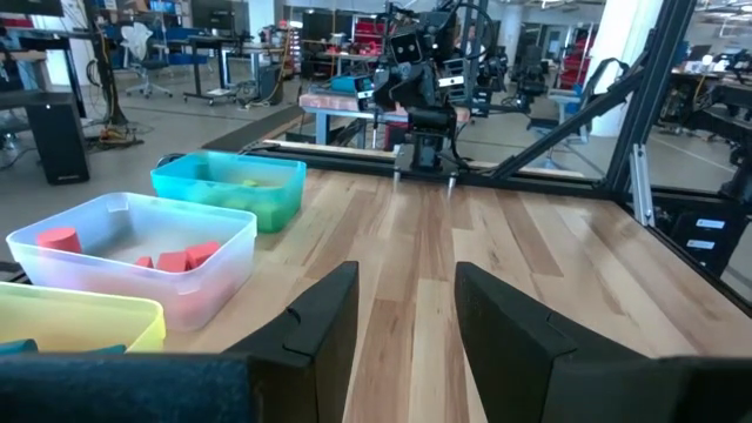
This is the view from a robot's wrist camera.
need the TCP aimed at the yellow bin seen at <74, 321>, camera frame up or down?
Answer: down
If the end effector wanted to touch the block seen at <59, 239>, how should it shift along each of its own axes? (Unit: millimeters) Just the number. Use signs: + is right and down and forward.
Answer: -295, 79, 210
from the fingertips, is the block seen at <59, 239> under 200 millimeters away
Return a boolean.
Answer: false
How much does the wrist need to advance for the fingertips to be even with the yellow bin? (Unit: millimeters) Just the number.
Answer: 127
